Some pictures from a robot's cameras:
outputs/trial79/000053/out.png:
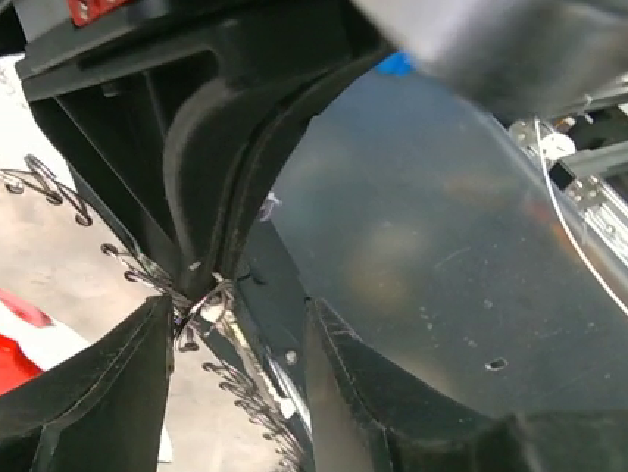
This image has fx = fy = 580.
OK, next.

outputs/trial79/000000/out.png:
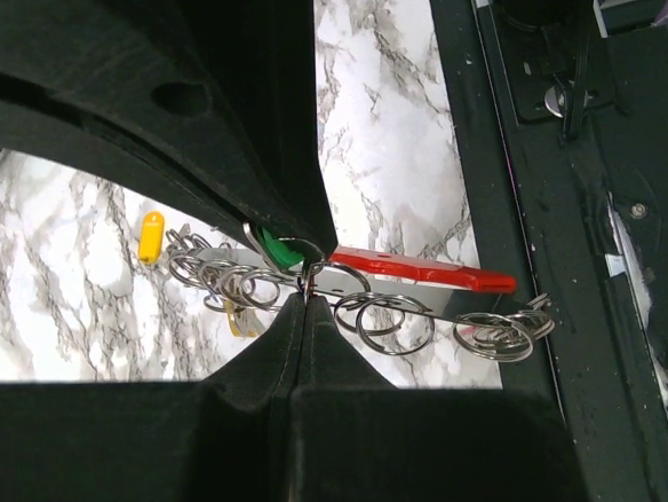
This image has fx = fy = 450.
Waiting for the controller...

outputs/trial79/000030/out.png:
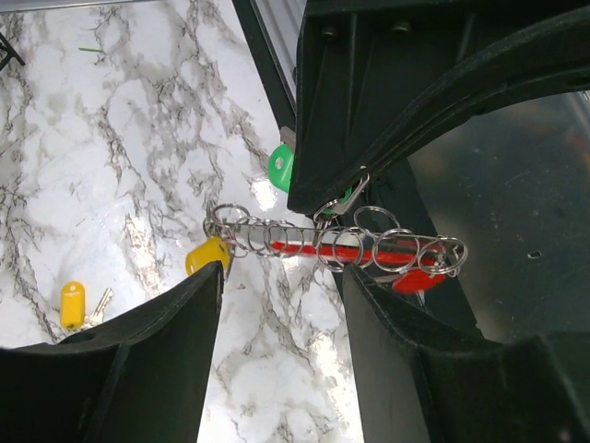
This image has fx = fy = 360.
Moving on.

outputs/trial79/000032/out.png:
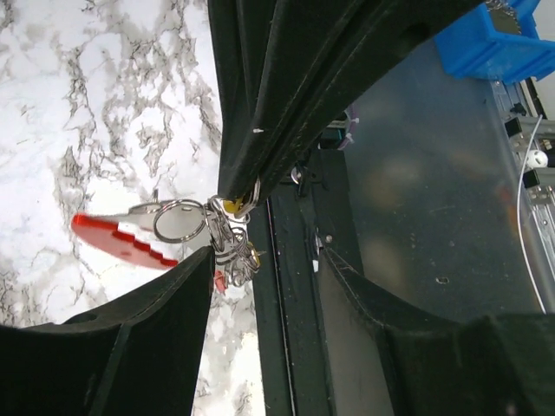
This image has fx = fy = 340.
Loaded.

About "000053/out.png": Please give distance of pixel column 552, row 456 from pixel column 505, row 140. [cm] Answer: 77.8cm
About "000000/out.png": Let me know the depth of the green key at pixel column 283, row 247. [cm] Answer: 12.5cm
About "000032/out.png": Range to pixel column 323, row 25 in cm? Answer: 8.1cm
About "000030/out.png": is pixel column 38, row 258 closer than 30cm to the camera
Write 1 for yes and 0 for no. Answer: 0
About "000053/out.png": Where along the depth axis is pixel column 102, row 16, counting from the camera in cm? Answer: 7.5cm
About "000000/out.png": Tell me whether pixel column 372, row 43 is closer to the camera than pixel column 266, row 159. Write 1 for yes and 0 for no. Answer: 0
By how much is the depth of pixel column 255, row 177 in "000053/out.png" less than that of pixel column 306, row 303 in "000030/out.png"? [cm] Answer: 29.1cm
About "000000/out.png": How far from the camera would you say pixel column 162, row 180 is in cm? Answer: 9.2cm
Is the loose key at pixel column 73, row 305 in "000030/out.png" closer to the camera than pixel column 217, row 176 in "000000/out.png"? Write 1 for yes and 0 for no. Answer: 0
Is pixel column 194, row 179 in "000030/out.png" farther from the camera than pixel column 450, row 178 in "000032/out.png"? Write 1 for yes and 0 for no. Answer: 0
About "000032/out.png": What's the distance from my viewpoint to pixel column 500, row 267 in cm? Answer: 56.2cm
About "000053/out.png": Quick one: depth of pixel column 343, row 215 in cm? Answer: 59.9cm
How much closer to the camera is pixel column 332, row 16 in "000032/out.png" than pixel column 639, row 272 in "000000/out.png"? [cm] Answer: 23.5cm
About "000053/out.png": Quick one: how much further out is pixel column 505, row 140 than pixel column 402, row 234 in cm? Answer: 15.5cm
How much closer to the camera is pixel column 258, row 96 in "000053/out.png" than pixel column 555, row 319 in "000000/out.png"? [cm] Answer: 23.7cm
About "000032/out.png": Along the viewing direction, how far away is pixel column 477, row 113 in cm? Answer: 65.7cm
